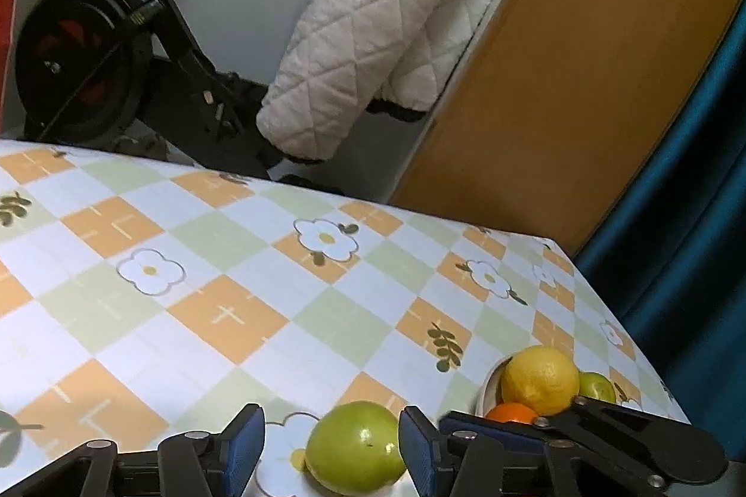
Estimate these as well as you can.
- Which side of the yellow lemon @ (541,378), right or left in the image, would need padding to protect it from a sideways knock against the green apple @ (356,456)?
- Left.
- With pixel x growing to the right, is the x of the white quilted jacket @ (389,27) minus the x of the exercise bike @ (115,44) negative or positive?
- Positive.
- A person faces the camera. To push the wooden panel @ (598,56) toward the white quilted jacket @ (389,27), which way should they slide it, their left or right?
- Right.
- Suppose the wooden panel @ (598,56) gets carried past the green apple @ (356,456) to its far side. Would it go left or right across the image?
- Left.
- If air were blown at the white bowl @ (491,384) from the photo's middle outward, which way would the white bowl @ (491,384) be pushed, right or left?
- Right.
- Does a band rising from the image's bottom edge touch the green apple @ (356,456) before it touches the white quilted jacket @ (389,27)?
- Yes.
